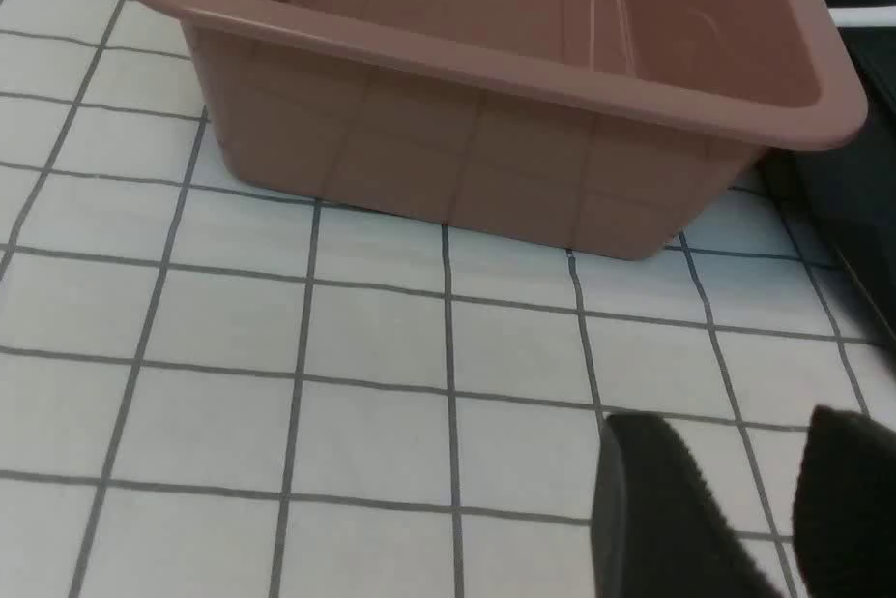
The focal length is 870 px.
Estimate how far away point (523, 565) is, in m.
0.236
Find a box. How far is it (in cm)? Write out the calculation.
Pixel: (472, 153)
Endpoints: (199, 80), (858, 80)
Apparent size = 858 - 199 = 659 px
True size ≈ 20.4 cm
Distance from the camera = focal length * true size / apparent size = 870 * 20.4 / 659 = 26.9 cm
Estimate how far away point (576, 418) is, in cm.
27.3
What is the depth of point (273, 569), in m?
0.223
